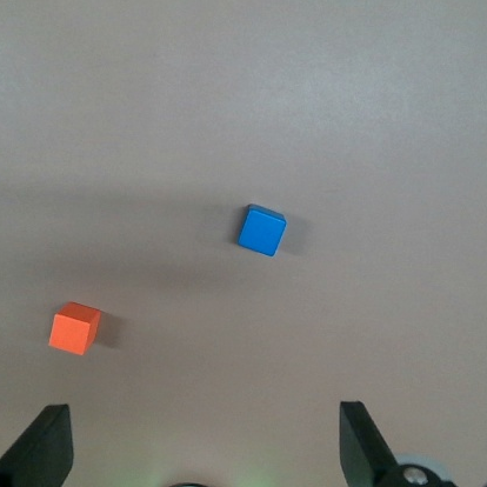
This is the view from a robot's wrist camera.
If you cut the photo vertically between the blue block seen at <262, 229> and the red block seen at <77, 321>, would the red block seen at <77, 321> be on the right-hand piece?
no

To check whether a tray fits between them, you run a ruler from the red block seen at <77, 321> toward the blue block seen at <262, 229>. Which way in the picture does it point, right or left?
right

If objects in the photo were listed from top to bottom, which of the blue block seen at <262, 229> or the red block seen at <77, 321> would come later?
the red block

